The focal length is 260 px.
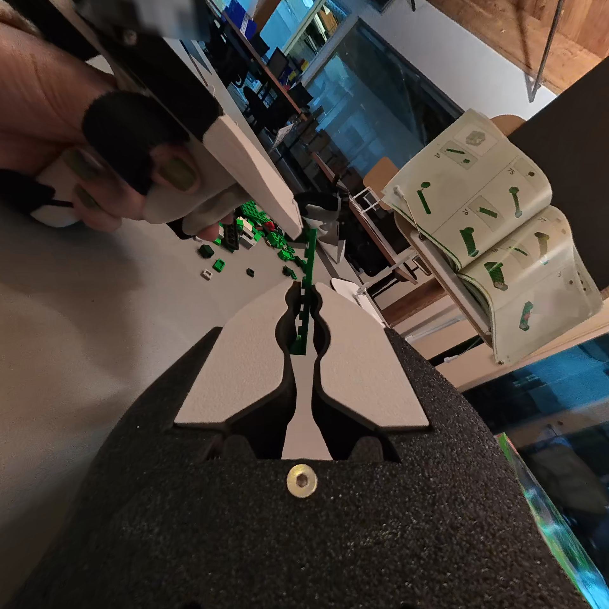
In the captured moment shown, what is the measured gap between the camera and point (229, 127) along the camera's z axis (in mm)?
102

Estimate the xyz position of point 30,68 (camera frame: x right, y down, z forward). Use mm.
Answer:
(-104, -90, 97)

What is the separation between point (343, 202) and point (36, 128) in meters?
0.492

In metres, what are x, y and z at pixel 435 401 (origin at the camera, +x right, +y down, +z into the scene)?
(0.035, 0.026, 0.069)

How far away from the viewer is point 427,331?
49.2cm

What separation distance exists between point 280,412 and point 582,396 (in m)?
4.226

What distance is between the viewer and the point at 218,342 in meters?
0.087

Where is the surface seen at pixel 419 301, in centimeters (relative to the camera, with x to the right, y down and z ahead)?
(107.7, -3.1, 238.6)

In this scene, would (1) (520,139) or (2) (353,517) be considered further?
(1) (520,139)

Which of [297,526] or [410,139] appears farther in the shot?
[410,139]

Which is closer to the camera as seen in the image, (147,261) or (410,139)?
(147,261)

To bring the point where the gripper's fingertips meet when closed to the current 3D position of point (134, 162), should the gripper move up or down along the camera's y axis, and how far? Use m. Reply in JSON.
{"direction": "up", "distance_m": 0.047}

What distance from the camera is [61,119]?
0.107 meters

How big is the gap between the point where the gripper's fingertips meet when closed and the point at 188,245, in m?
0.142

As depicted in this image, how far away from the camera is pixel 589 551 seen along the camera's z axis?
225.2 cm

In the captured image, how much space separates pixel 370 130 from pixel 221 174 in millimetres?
5237

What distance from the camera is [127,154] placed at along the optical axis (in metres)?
0.101

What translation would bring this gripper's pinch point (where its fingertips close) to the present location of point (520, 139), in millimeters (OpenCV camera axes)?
(324, -239, 241)

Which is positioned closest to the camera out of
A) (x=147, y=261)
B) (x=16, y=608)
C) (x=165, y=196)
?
(x=16, y=608)

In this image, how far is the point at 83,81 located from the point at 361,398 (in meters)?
0.161

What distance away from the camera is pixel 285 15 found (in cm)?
479.6

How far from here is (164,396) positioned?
0.228 feet

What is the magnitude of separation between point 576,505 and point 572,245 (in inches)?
123.20

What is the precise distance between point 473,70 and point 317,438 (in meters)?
5.088

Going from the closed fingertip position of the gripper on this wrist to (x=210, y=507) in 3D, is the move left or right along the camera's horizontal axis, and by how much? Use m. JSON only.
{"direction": "left", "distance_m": 0.017}

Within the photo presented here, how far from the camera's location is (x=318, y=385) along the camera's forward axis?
73 mm

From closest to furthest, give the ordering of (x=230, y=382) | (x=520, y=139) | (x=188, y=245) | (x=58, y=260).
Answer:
(x=230, y=382), (x=58, y=260), (x=188, y=245), (x=520, y=139)
